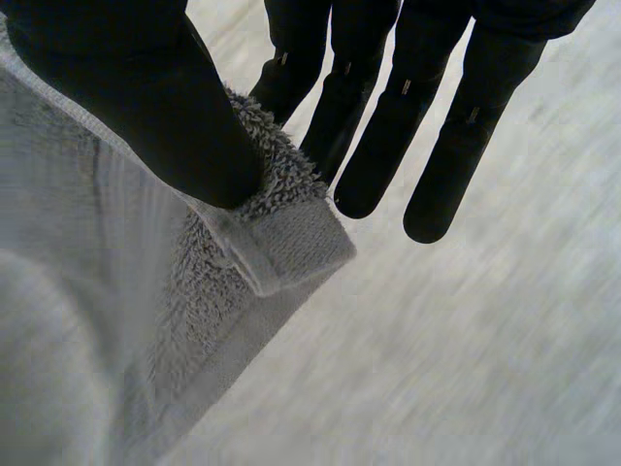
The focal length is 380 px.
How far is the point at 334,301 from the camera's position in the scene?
480 mm

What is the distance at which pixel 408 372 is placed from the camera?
1.496 ft

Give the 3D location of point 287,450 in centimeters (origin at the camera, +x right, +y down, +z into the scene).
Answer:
(-2.3, 25.8, 44.4)

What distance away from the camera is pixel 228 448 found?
447mm

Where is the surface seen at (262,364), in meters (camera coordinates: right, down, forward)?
(-0.054, 0.164, 0.466)

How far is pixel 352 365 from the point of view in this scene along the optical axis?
18.15 inches

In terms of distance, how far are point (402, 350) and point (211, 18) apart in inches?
22.62

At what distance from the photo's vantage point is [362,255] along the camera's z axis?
0.495 metres

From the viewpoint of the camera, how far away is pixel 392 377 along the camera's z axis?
45.6 centimetres

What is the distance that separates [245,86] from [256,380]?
0.419 m

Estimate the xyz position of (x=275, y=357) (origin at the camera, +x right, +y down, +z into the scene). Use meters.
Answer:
(-0.039, 0.156, 0.467)

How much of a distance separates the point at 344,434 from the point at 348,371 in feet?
0.233

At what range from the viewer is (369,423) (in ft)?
1.464

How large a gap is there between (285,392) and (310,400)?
3.0cm

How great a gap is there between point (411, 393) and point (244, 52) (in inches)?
21.17

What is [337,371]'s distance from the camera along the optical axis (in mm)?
461

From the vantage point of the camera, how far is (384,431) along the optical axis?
0.443m
